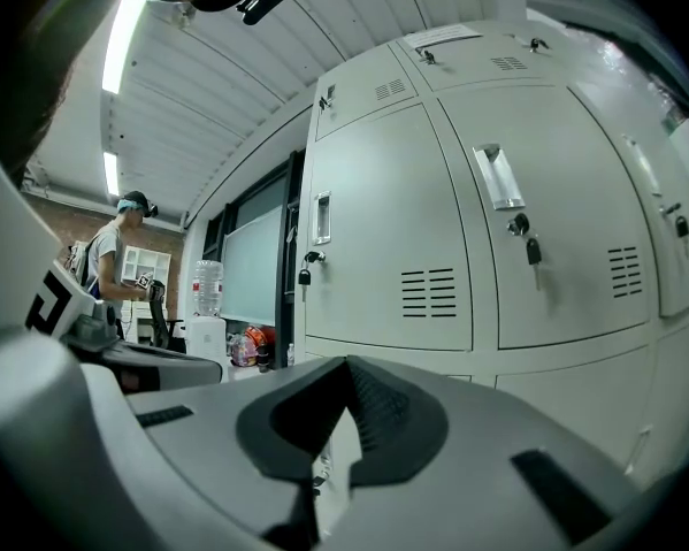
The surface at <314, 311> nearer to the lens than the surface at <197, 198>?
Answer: yes
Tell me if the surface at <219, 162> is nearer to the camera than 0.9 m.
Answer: no
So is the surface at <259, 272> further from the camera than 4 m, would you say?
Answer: no
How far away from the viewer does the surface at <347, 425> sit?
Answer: 0.23 m
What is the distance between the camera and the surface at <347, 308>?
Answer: 0.26 m
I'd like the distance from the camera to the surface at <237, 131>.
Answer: 1.45 m
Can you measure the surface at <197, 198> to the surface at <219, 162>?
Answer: 1.22 m
